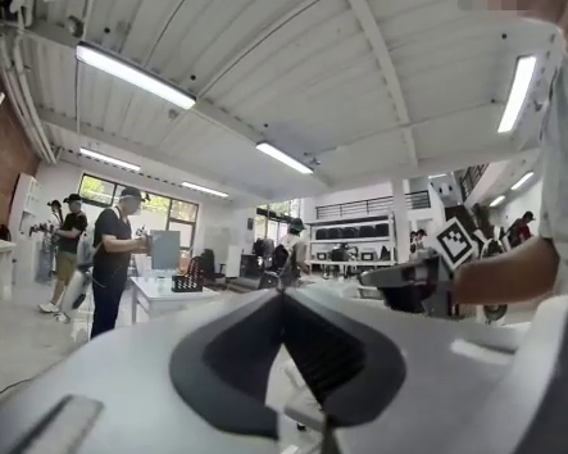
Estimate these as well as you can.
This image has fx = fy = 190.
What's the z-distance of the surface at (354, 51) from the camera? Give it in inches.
50.9
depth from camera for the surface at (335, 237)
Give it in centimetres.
390.3
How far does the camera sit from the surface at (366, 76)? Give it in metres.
1.564
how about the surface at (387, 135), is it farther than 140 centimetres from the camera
Yes
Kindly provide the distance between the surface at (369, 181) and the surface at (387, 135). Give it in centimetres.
145.8
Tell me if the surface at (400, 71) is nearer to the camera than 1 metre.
No
